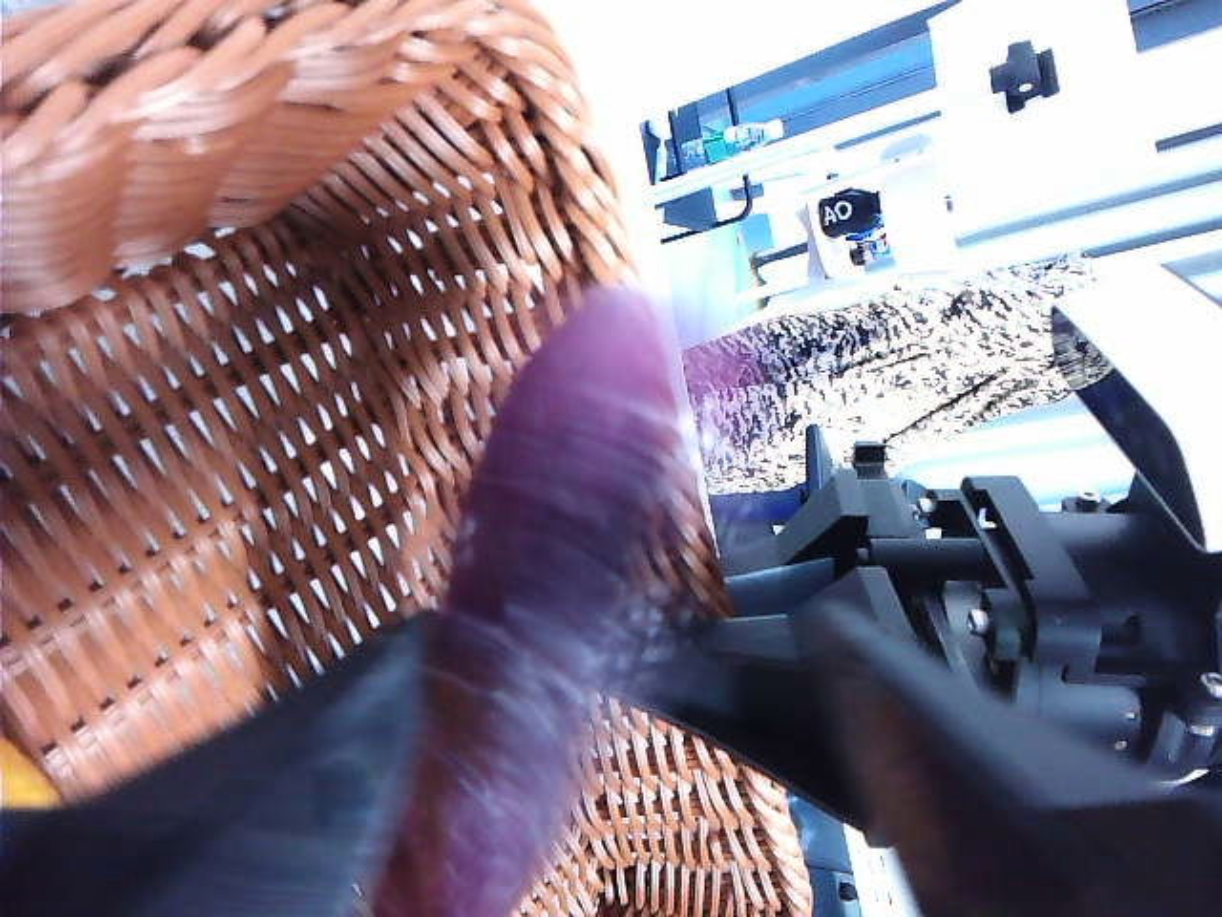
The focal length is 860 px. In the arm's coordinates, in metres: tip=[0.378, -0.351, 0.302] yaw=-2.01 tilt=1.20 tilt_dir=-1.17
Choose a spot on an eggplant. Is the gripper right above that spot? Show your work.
Eggplant: at (552, 575)
Where the gripper would land: (110, 703)
Error right in the image ≈ 0.000 m
Error up in the image ≈ 0.012 m
Image right, in the arm's axes = (cos(yaw), sin(yaw)) = (cos(-2.01), sin(-2.01)) = (-0.425, -0.905)
Image up, in the arm's axes = (-sin(yaw), cos(yaw)) = (0.905, -0.425)
Move = error right × image right + error up × image up = 0.000 × (-0.425, -0.905) + 0.012 × (0.905, -0.425) = (0.011, -0.005) m
New position = tip + move = (0.378, -0.351) + (0.011, -0.005) = (0.389, -0.356) m
Length of the move = √(0.011² + (-0.005)²) = 0.012 m
Lined up (within 0.02 m)? 0.012 < 0.02, so yes
